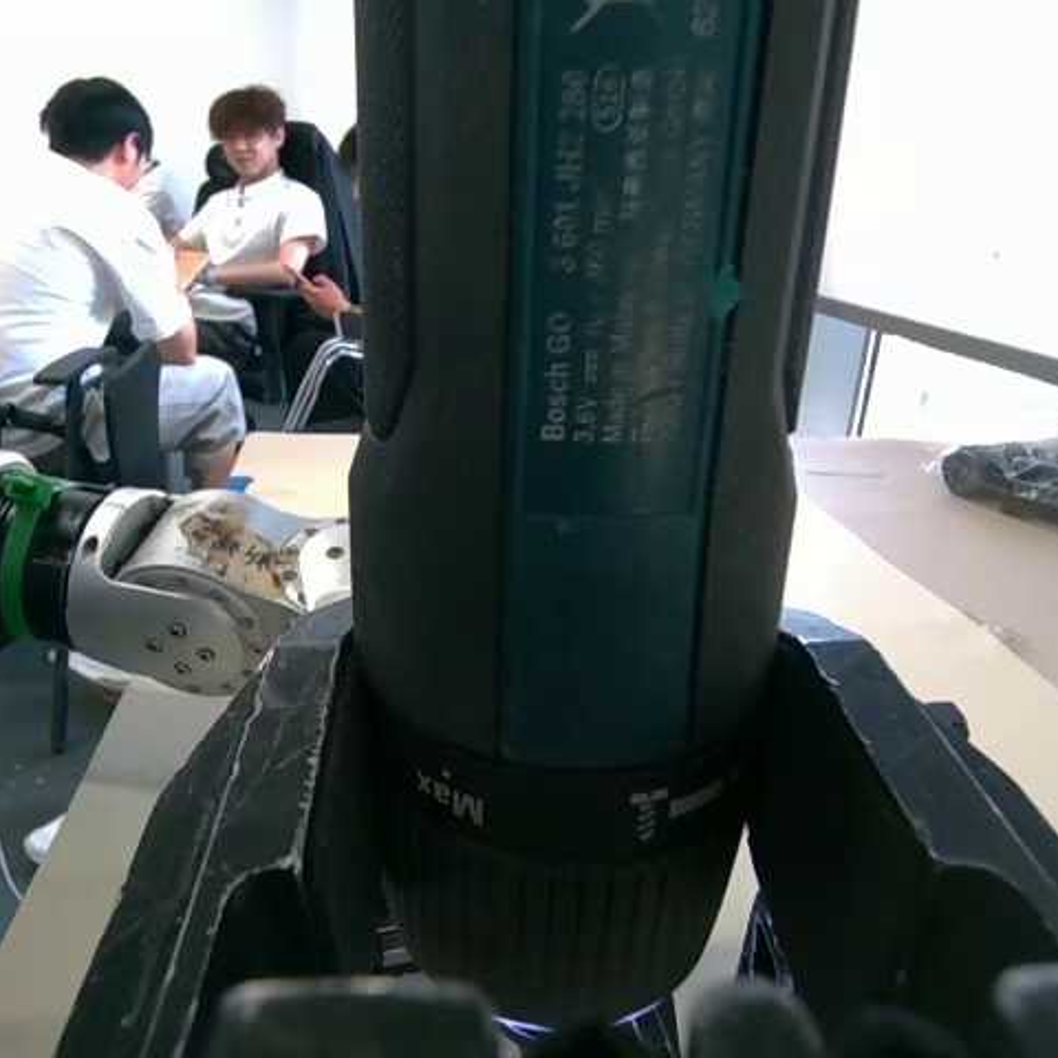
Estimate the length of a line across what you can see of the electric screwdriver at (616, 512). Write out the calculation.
True size ≈ 3.5 cm
Edges: (351, 508), (791, 515)
Size in the image = √((791 − 351)² + (515 − 508)²) = 440 px
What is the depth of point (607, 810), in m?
0.071
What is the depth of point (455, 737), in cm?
7.0
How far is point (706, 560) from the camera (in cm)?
6.5
